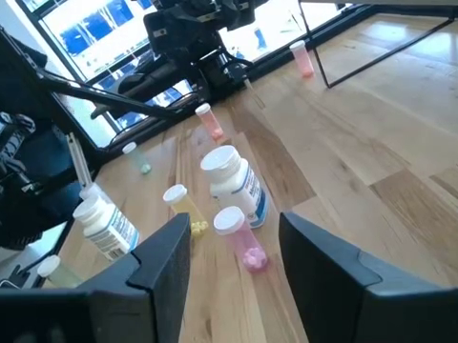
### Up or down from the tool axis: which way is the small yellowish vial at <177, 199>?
Down

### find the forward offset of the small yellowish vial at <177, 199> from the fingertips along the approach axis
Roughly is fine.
Roughly 21 cm

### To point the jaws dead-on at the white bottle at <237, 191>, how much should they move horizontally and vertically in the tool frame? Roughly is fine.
Right 1 cm, down 6 cm

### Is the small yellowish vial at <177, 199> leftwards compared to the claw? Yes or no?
Yes

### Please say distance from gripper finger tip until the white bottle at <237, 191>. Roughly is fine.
Roughly 18 cm

